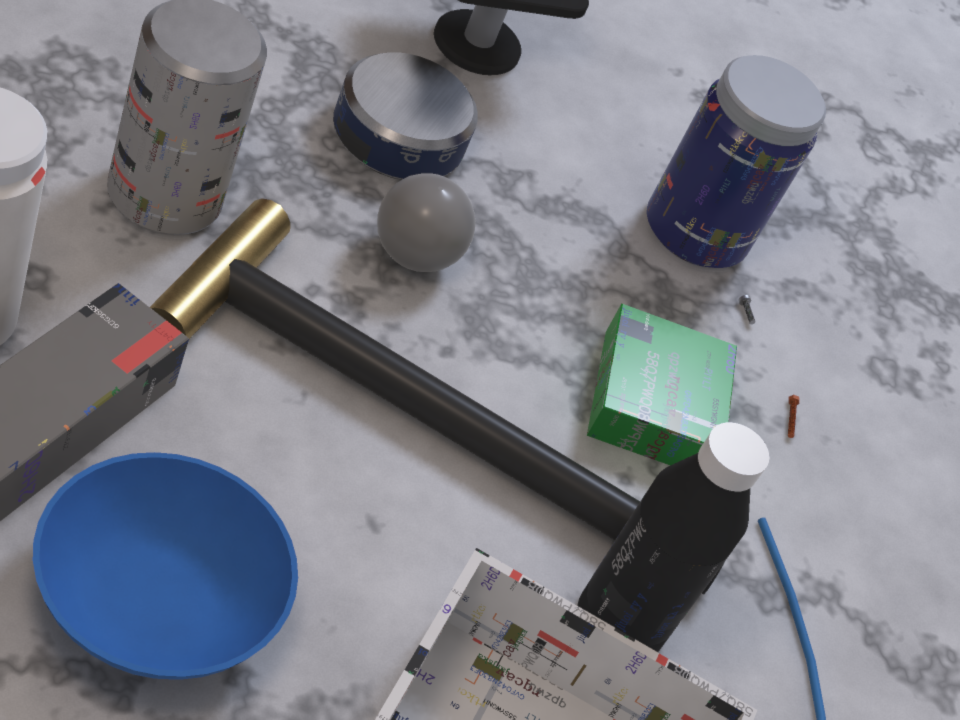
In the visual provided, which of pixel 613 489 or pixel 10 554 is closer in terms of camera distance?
pixel 10 554

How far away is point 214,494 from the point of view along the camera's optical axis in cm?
88.1

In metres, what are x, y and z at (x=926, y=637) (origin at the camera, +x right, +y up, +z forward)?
(0.246, -0.153, 0.997)

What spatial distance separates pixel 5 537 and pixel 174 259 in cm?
21.0

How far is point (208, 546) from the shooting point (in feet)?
2.888

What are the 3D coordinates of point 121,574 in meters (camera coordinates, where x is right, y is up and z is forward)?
(-0.170, -0.102, 0.858)

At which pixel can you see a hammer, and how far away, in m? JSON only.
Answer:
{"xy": [378, 366], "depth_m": 0.968}

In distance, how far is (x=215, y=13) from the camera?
0.957 meters

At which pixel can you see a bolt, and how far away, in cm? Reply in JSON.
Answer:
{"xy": [792, 415], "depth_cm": 107.0}

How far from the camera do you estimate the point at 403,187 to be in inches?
40.38

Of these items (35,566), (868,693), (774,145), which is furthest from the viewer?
(774,145)

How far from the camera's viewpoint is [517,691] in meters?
0.887

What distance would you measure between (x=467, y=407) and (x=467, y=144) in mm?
212

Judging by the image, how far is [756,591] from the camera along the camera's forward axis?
3.215 ft

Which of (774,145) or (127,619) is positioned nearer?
(127,619)

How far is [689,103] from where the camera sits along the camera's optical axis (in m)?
1.243

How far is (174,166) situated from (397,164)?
6.49 inches

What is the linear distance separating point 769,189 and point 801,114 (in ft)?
0.163

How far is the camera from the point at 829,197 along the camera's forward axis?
4.018 ft
